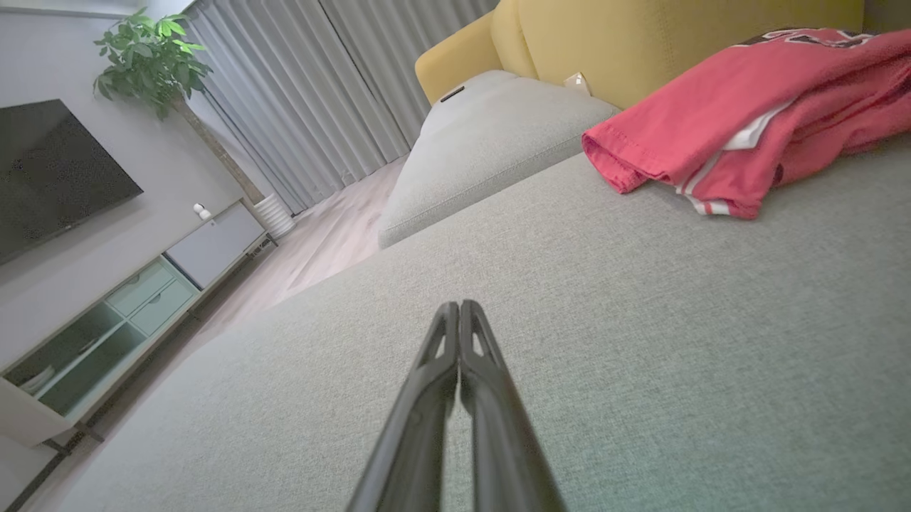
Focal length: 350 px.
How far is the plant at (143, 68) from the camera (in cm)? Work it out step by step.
Real span ≈ 72.8 cm
Opposite edges: (105, 97), (182, 39)
Apparent span = √((182 - 105)² + (97 - 39)²) = 96 px
Depth = focal length · real span / apparent span = 350 · 72.8 / 96 = 265.4 cm
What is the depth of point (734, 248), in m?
0.20
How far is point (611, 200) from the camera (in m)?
0.29
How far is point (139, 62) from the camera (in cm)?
249.3
